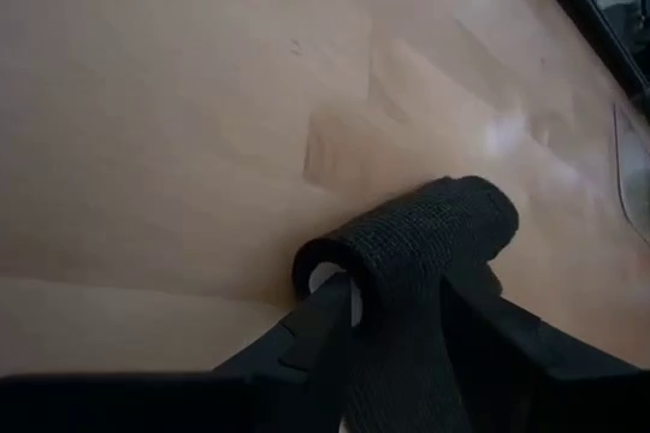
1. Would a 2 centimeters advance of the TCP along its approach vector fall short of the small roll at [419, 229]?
Yes
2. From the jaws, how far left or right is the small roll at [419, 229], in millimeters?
11 right
